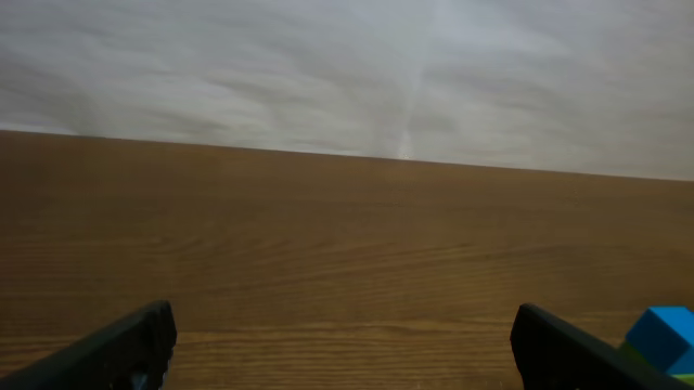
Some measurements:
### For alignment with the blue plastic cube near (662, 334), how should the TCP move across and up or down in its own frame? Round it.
0.19 m right, 0.09 m down

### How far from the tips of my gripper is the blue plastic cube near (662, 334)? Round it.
0.23 m

